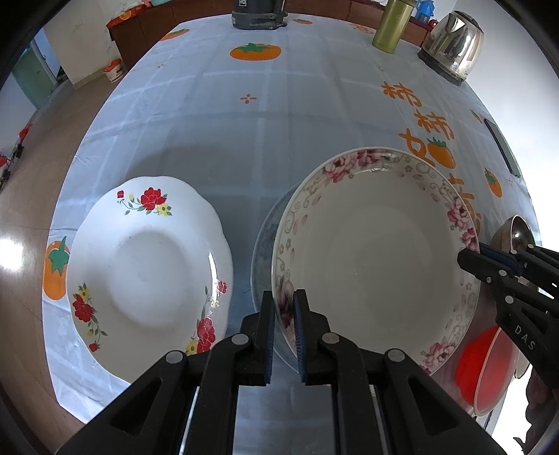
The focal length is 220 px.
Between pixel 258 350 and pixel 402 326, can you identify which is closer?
pixel 258 350

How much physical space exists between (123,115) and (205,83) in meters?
0.138

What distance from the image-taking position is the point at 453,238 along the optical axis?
0.141 m

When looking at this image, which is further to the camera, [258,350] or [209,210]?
[209,210]

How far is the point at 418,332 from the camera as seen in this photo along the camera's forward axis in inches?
5.51

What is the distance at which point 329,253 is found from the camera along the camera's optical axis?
14.6 cm

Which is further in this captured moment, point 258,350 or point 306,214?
point 306,214

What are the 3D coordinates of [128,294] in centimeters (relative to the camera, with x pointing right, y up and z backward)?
(-14.1, -4.9, -15.7)

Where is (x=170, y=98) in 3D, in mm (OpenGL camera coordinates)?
(-159, 203, -225)

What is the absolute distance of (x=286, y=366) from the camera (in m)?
0.152

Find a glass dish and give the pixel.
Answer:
(266,238)

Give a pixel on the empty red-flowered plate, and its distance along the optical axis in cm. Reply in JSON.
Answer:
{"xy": [147, 266], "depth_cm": 16.5}

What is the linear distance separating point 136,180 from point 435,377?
35.5 cm

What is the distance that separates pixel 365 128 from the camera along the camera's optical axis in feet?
0.726

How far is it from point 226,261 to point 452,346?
0.193 m

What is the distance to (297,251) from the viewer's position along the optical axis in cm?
13.4

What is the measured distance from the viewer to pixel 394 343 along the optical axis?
0.139 meters

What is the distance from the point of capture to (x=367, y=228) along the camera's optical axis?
0.494 feet

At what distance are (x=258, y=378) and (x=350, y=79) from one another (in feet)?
1.217

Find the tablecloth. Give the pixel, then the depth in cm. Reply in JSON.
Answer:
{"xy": [280, 116], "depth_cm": 21.7}
